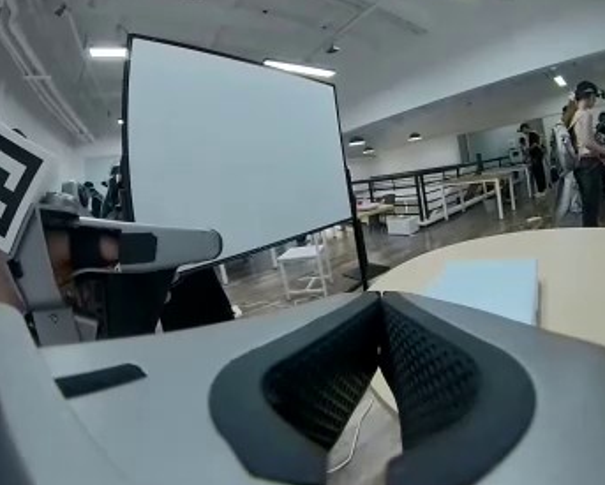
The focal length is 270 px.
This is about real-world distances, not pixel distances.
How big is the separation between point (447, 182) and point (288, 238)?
12.682 ft

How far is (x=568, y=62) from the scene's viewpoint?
155.4 cm

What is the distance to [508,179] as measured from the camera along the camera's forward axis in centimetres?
355.3

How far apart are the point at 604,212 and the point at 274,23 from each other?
5.557 m

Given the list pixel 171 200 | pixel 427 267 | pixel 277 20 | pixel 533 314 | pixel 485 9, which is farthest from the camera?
pixel 277 20

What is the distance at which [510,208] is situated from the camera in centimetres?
381.6

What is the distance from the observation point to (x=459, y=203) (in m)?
4.784

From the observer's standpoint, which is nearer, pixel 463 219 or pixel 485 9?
pixel 485 9

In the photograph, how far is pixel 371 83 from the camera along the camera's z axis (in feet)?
14.196

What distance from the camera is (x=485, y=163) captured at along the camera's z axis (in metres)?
4.463

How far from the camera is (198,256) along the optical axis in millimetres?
206

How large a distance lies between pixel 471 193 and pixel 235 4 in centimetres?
569.5

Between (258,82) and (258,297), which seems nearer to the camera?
(258,82)

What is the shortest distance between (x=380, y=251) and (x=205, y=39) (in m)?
4.240

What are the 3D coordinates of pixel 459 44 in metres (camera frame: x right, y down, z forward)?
(2.142, -2.782, 2.621)

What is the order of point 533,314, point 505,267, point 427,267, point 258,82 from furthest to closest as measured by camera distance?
point 258,82
point 427,267
point 505,267
point 533,314

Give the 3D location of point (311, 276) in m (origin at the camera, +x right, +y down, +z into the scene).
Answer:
(0.097, 0.390, 3.219)

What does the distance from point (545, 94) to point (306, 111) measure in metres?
5.160

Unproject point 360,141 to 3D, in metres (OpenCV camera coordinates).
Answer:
(1.166, -2.090, 5.212)

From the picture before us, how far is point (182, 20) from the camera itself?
9.568 feet

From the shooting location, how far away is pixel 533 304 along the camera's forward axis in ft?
1.192

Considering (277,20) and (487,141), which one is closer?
(277,20)

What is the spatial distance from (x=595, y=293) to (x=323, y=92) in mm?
1578
